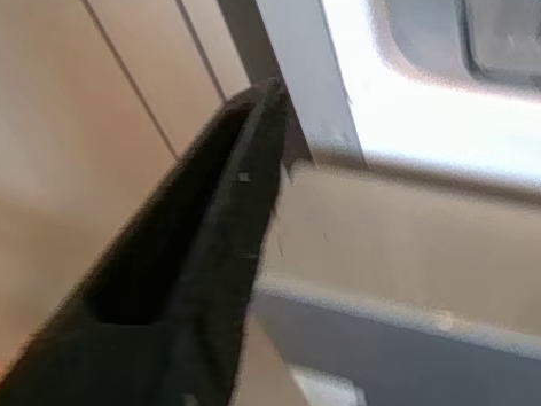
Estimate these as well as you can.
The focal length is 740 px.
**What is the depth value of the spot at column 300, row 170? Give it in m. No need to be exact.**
The camera is 0.33 metres from the spot at column 300, row 170.

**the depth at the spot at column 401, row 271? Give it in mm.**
Depth: 287 millimetres.

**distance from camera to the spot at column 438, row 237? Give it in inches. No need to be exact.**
Looks like 11 inches.

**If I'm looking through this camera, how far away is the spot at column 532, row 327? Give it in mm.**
Approximately 261 millimetres.

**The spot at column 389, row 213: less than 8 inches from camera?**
No

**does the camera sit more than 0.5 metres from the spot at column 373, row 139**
No

